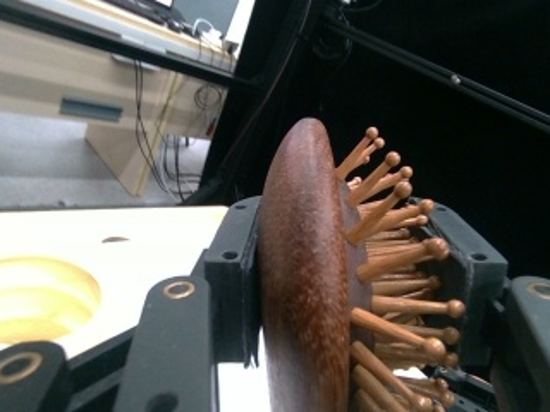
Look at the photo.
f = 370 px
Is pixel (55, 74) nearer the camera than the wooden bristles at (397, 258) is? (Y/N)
N

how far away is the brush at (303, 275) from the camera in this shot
0.072 m

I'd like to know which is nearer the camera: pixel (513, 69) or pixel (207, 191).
pixel (513, 69)

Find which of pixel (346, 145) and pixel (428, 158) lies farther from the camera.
pixel (346, 145)

